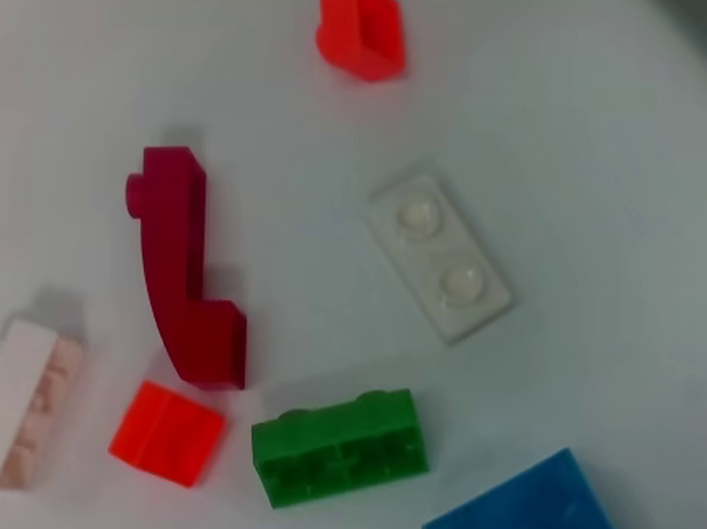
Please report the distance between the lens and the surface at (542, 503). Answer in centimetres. Close to 18.2 centimetres.
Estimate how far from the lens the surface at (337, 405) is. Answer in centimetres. Close to 18.9 centimetres.
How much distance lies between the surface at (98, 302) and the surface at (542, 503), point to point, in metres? Estimated: 0.098 metres.
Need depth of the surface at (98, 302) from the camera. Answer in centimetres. Roughly 20.7 centimetres from the viewpoint.
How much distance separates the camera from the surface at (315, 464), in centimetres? Approximately 18.7 centimetres.
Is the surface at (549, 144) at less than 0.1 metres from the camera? no
